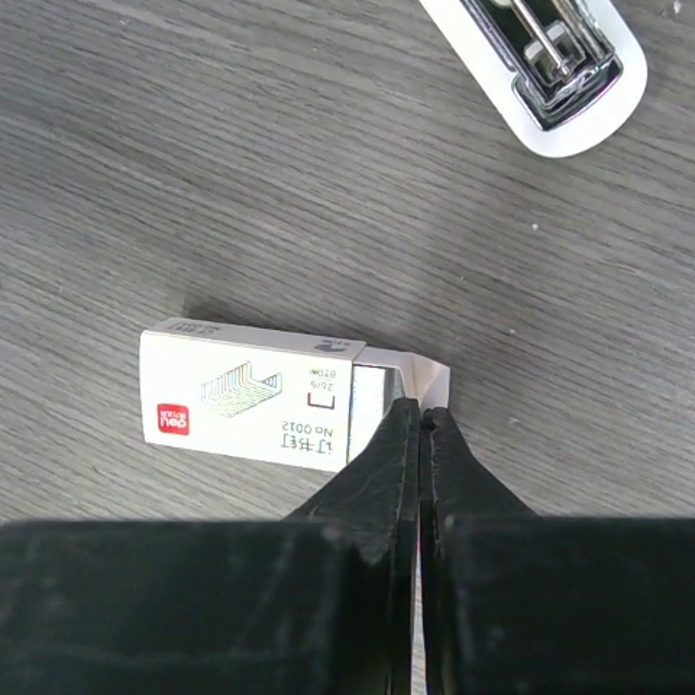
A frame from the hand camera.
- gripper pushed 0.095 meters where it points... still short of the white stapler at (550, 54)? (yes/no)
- No.
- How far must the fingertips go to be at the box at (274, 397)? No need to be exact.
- 0.04 meters.
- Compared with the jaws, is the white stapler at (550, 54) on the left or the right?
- Right.
